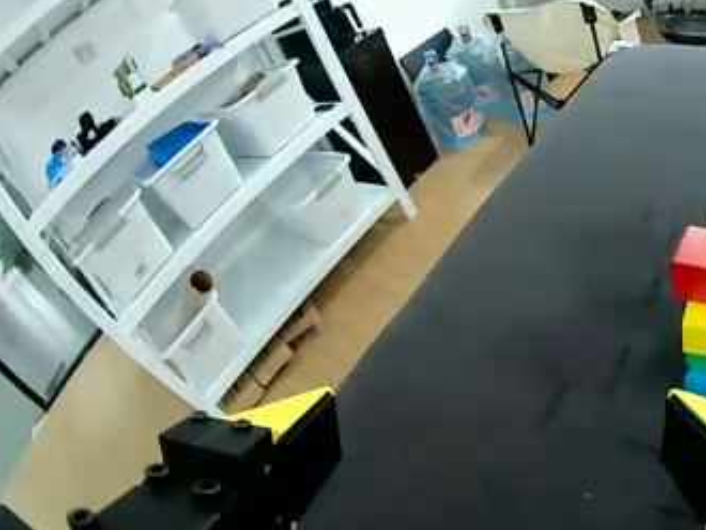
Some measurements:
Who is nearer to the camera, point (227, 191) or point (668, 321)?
point (668, 321)

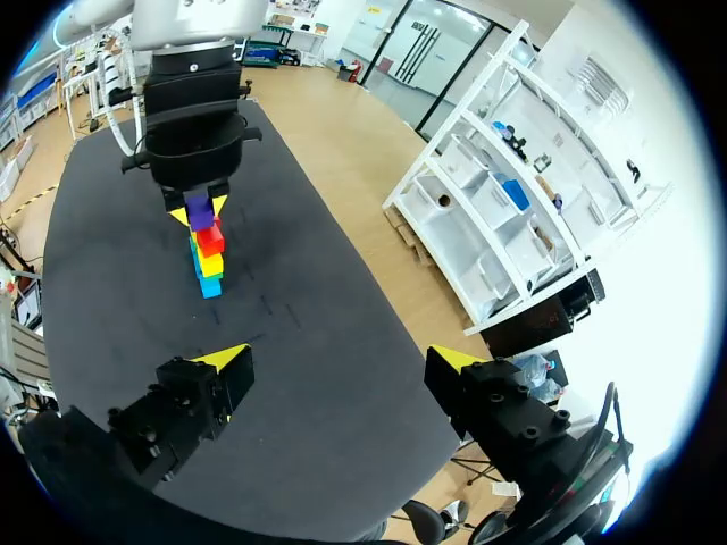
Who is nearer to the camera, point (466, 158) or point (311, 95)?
point (466, 158)

